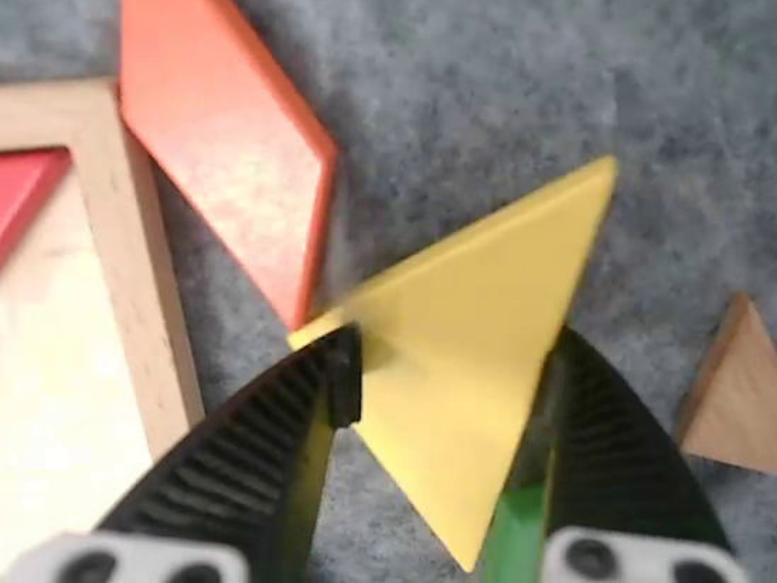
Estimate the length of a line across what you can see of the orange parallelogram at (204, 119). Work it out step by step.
Physical size ≈ 2.6 cm
Edge pixels: (153, 158), (278, 65)
Size in pixels = √((278 − 153)² + (158 − 65)²) = 156 px
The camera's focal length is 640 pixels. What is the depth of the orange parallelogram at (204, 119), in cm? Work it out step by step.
Distance = focal length × physical size / size in pixels = 640 × 2.6 / 156 = 10.7 cm
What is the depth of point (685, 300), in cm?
12.3
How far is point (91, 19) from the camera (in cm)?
10.4
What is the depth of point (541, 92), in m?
0.11
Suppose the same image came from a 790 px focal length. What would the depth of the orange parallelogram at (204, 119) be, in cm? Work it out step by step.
Distance = focal length × physical size / size in pixels = 790 × 2.6 / 156 = 13.2 cm
